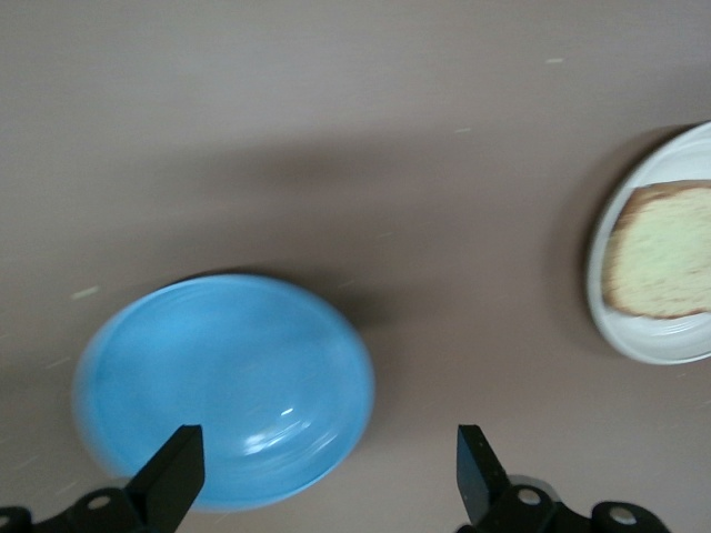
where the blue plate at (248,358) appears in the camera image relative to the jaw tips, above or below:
Above
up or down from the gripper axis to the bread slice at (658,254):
Up
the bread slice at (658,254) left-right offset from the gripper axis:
Right: 25.1 cm
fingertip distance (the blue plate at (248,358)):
17.5 cm
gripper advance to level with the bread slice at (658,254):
18.6 cm
